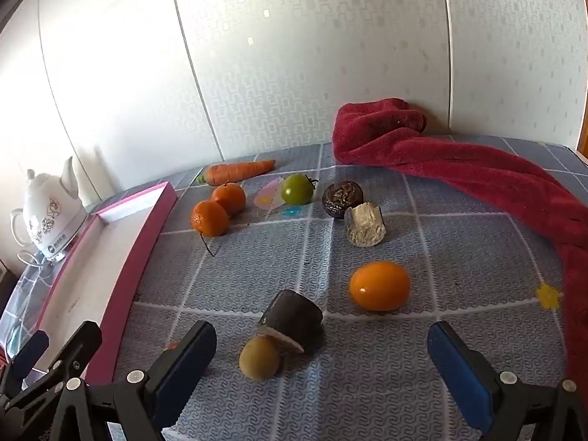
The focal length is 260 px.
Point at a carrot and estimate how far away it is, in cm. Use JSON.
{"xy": [218, 174], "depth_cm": 31.9}
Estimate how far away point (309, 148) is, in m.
0.374
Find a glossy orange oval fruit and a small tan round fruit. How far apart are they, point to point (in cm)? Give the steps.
Glossy orange oval fruit: at (381, 285), depth ≈ 15.4 cm
Small tan round fruit: at (260, 356), depth ≈ 13.9 cm
Gap across the image ≈ 8.4 cm
Depth gap = 15.4 - 13.9 = 1.5 cm
Total distance = sqrt(gap across the image^2 + depth gap^2) = sqrt(8.4^2 + 1.5^2) = 8.5 cm
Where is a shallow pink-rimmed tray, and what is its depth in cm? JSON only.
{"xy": [105, 278], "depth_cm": 24.2}
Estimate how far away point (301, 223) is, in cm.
24.9
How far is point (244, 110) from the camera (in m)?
0.354
